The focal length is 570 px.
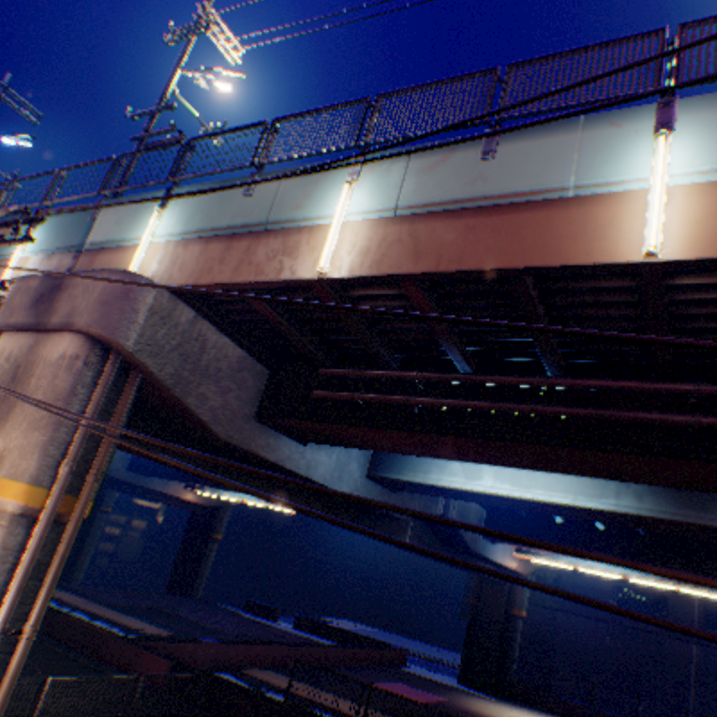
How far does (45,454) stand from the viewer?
10.4m

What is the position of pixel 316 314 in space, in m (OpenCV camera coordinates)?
(-0.82, -0.89, 11.65)

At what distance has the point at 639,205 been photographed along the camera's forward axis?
23.7 feet

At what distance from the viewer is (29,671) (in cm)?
1717

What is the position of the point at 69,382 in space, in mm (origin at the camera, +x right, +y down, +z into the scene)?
(-5206, 437, 10798)

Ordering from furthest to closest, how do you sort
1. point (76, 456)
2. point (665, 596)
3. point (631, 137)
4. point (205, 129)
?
point (665, 596) → point (205, 129) → point (76, 456) → point (631, 137)

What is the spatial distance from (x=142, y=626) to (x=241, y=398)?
20.4 metres

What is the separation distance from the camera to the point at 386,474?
1761 centimetres

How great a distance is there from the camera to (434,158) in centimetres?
944

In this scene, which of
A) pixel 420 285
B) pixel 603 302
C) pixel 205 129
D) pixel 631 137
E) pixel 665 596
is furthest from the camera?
pixel 665 596

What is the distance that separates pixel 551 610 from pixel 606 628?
409 centimetres

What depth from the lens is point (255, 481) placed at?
15932 millimetres

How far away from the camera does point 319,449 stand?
1595 cm

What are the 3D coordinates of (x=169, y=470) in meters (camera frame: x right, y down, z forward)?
(-12.39, 7.40, 38.81)

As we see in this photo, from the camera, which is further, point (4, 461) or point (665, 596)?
point (665, 596)

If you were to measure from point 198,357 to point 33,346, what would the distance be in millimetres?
3066

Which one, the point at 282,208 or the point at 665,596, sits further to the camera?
the point at 665,596

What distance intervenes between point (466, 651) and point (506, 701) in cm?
376

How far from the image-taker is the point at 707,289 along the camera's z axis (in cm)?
756

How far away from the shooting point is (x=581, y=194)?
7738mm

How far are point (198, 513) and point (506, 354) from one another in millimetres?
43801

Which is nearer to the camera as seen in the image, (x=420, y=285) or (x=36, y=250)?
(x=420, y=285)

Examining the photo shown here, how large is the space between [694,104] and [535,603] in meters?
43.2
